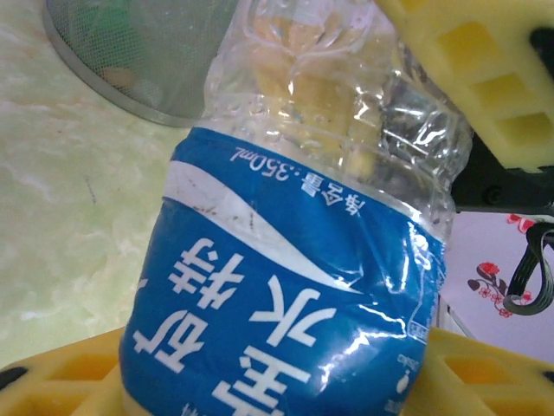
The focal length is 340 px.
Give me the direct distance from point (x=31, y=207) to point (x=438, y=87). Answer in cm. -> 27.1cm.
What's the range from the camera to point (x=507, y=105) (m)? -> 0.064m.
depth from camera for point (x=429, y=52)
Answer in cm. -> 6.2cm.
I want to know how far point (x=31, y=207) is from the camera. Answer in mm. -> 240mm.
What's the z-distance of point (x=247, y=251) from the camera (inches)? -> 2.2in.
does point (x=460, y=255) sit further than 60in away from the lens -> No.
